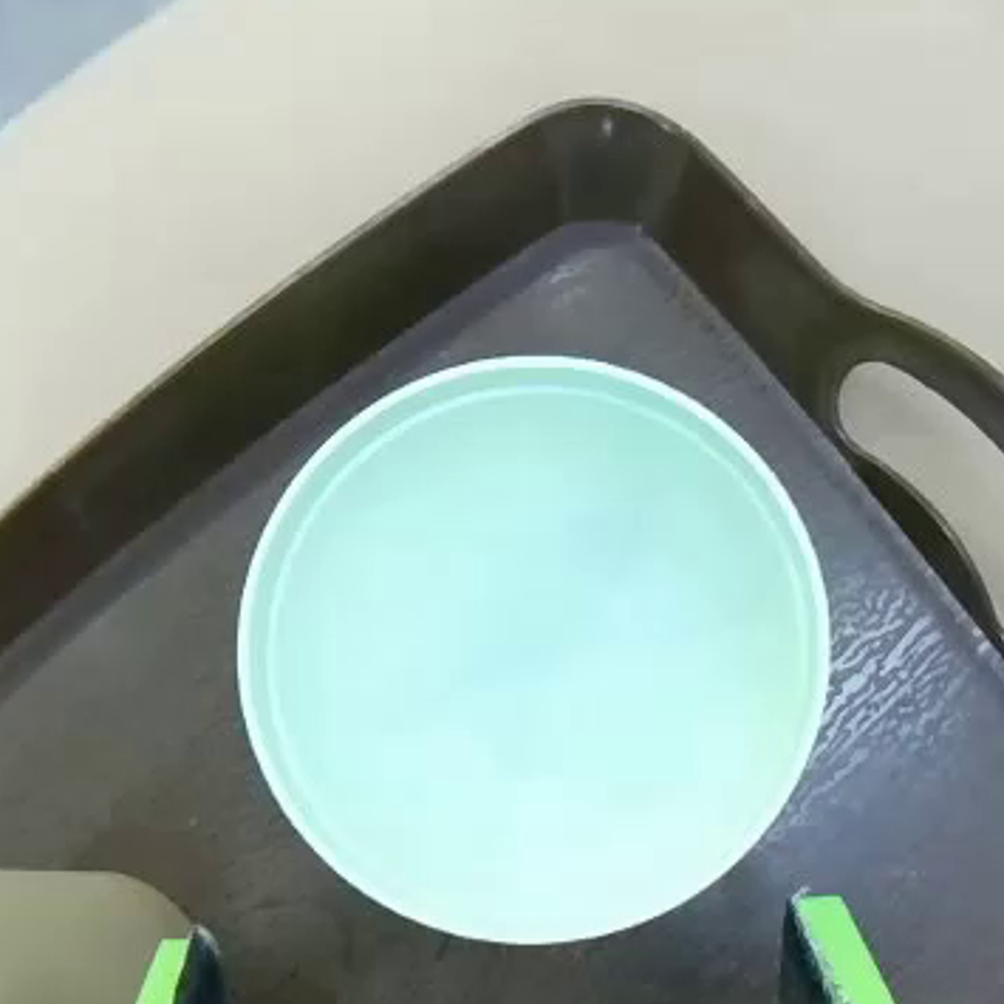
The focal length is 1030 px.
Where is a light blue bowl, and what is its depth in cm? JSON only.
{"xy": [535, 615], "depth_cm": 23.4}
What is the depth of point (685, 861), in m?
0.185
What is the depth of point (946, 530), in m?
0.240
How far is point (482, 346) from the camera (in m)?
0.260
